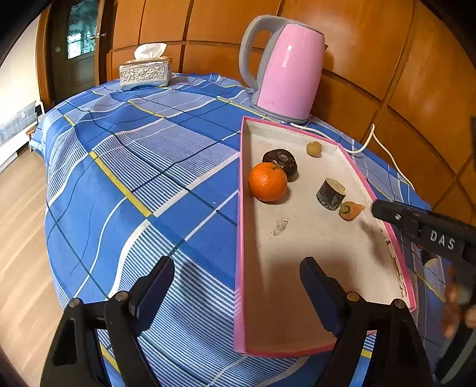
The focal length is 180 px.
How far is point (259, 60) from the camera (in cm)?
45.2
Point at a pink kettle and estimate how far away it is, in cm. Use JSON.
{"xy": [285, 87], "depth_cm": 31.2}
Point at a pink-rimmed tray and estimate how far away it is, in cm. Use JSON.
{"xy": [276, 320], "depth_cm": 11.5}
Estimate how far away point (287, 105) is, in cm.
33.8
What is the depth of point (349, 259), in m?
0.162
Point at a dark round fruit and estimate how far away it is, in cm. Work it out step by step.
Pixel: (281, 157)
Edge pixels: (268, 151), (296, 170)
Span in the image = √((296 - 268)² + (170 - 151)²) = 34 px
Actual span ≈ 4.1 cm
Depth = focal length · actual span / span in the image = 180 · 4.1 / 34 = 21.7 cm
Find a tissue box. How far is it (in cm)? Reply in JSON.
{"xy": [152, 71], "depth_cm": 41.0}
